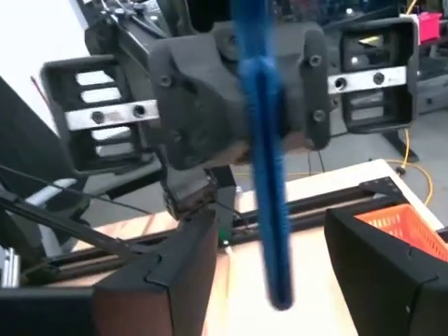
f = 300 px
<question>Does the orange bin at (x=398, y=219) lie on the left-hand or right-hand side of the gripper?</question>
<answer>That's right.</answer>
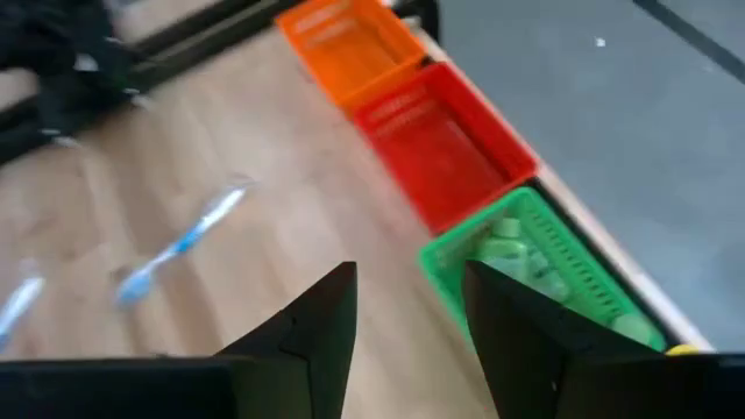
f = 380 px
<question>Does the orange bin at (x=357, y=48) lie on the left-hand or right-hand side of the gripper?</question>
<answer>That's left.</answer>
